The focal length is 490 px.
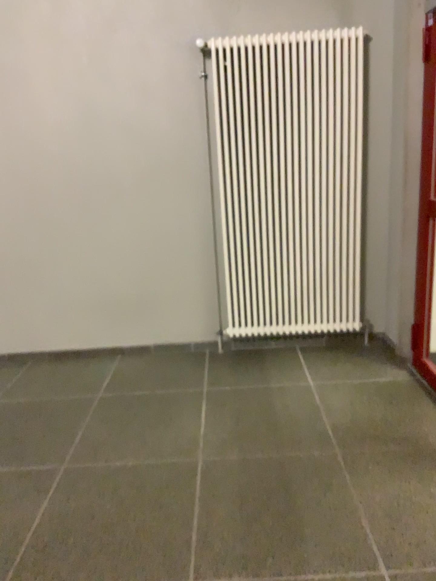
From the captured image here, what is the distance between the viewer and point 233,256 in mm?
3457

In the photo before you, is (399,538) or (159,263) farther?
(159,263)

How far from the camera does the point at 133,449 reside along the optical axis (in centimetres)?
250

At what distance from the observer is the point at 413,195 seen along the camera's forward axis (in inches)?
113

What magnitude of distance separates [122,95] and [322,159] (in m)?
1.39

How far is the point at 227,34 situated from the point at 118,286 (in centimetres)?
188

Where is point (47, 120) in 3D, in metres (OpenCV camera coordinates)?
(-1.15, -1.11, 3.32)

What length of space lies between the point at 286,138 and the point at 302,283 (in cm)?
100

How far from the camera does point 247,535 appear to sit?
1.89m

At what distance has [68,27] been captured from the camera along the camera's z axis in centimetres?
316

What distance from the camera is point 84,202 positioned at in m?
3.47

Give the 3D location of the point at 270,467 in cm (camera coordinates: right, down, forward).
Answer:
(25, 86, 229)

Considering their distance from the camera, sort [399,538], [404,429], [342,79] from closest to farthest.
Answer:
[399,538] < [404,429] < [342,79]

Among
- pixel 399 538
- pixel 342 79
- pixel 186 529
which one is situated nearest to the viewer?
pixel 399 538

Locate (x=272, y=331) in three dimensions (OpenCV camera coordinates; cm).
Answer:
(41, 35, 361)

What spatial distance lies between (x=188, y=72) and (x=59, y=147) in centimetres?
102

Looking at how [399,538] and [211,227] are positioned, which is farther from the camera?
[211,227]

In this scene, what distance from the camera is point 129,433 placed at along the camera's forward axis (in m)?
2.65

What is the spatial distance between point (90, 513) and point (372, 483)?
3.99ft

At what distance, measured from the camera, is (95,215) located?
137 inches

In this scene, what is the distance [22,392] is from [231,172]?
79.3 inches

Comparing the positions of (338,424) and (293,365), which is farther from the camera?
(293,365)

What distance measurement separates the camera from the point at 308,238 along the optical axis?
3.39 m
